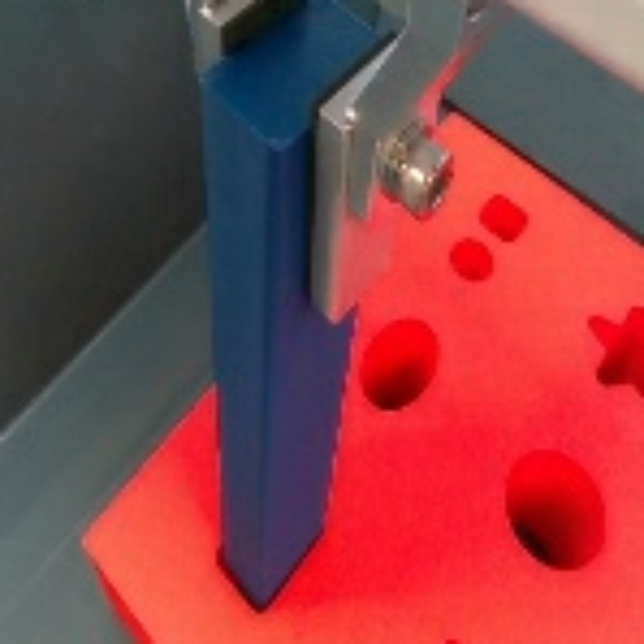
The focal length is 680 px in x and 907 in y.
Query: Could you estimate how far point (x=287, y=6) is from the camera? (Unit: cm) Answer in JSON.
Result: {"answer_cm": 12.7}
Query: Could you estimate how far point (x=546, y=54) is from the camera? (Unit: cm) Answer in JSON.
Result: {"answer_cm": 38.2}
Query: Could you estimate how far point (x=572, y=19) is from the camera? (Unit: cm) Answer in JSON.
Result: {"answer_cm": 7.5}
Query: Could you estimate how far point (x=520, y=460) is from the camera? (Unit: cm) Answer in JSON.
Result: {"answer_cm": 25.2}
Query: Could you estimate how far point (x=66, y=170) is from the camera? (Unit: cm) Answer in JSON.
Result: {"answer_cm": 28.7}
